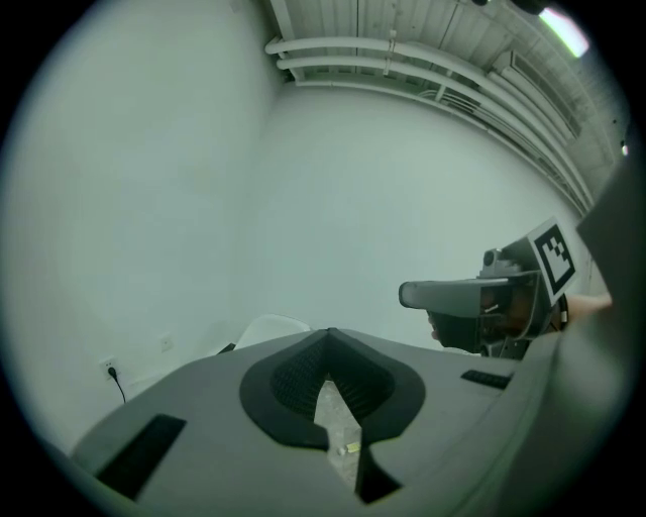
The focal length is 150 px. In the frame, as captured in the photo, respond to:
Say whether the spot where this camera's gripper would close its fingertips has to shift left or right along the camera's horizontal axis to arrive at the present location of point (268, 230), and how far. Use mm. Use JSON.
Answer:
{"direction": "left", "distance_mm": 387}

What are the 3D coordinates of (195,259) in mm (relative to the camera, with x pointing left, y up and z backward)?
(699, -2, -679)

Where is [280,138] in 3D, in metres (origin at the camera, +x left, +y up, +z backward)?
(0.348, 0.943, -0.989)

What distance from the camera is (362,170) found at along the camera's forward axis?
0.941 metres

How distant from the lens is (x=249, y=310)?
100.7cm

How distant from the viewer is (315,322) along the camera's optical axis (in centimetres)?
96.4

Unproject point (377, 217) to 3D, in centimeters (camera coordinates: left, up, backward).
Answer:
(-33.9, 26.5, -93.3)

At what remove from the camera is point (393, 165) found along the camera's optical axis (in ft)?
3.027

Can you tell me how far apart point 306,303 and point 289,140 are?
121.2 centimetres

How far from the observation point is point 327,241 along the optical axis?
95.9cm

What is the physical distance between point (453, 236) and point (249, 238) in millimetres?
1451

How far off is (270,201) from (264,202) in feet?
0.127

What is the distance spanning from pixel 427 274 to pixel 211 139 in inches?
60.07

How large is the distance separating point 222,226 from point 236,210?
0.557 ft

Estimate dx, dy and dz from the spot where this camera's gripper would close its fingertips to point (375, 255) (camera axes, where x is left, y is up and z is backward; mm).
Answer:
(-318, 70, -822)

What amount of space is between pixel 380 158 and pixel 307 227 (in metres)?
0.722

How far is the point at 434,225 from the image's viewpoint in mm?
899

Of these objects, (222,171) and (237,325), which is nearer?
(222,171)

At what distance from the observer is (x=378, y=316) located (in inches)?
36.56

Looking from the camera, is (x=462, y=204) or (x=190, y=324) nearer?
(x=190, y=324)

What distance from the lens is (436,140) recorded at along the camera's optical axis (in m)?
0.890

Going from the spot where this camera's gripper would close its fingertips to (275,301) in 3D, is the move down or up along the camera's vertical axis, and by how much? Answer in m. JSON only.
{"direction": "down", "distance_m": 0.239}

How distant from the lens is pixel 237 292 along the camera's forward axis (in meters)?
1.015

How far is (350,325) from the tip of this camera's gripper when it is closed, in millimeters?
934

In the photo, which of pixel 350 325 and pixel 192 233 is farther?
pixel 350 325
